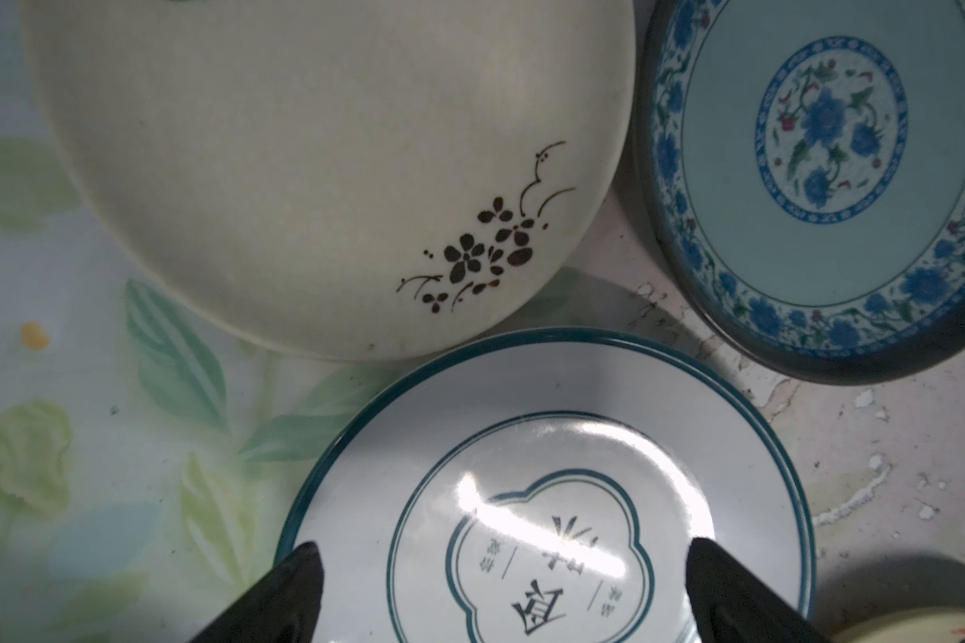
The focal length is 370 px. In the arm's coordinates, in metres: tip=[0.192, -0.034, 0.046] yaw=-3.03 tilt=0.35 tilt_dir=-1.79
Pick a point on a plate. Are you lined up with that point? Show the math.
Plate: at (503, 508)
Going straight down, the gripper lands at: (493, 472)
Error right in the image ≈ 0.004 m
Error up in the image ≈ -0.013 m
Image right, in the arm's axes = (cos(yaw), sin(yaw)) = (cos(-3.03), sin(-3.03)) = (-0.994, -0.111)
Image up, in the arm's axes = (-sin(yaw), cos(yaw)) = (0.111, -0.994)
Move = error right × image right + error up × image up = 0.004 × (-0.994, -0.111) + (-0.013) × (0.111, -0.994) = (-0.005, 0.012) m
Goal = tip + move = (0.192, -0.034) + (-0.005, 0.012) = (0.187, -0.022) m
Length of the move = √((-0.005)² + 0.012²) = 0.013 m
Lined up (within 0.02 m)? 0.013 < 0.02, so yes
